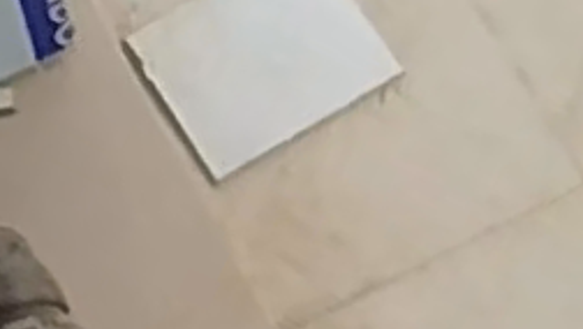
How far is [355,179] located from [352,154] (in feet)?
0.04

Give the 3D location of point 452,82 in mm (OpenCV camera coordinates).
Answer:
(83, -42, 695)

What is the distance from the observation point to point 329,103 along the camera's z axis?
68.2 centimetres

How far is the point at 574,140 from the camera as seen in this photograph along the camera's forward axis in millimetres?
690

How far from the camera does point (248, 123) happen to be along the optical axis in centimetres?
67.4

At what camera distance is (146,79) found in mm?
680

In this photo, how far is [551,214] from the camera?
67.1 cm

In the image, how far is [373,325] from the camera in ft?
2.10

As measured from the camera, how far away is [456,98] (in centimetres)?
69.2

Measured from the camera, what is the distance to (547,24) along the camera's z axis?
2.336ft

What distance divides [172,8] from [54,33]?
0.07 meters

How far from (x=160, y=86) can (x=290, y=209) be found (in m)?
0.09

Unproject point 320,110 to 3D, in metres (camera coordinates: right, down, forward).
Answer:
(0.015, -0.027, 0.680)

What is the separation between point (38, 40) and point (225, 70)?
96 mm

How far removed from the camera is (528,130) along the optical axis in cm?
69.0

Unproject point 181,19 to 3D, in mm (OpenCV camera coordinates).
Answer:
(-57, -75, 698)

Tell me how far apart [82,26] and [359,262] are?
0.19m

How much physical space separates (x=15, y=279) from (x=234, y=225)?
0.18 m
